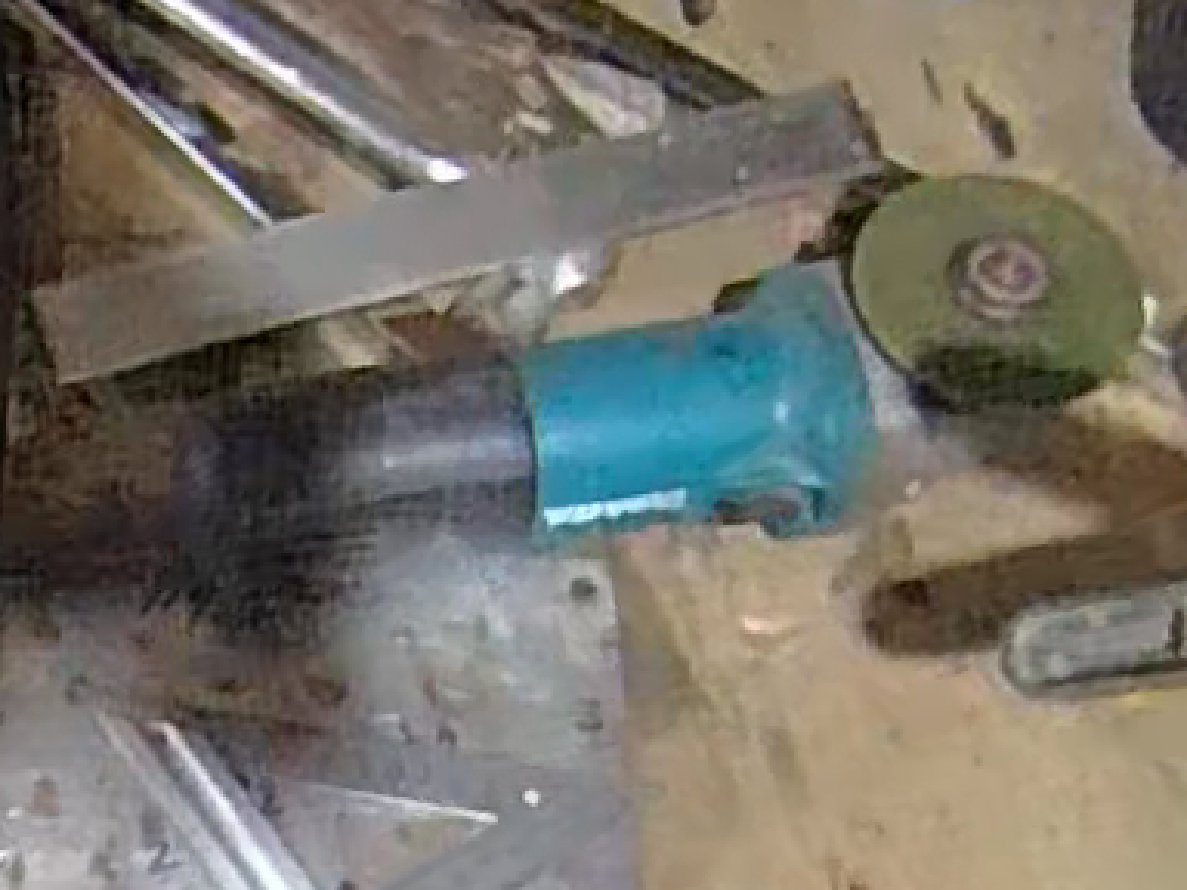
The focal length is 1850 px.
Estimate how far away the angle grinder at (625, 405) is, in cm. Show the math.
Edges: (254, 542), (1133, 255)
Physical span: about 28.0 cm
Span in pixels = sqrt((1133 - 254)^2 + (542 - 255)^2) = 925 px
Depth = focal length * physical span / span in pixels = 1850 * 28.0 / 925 = 56.0 cm
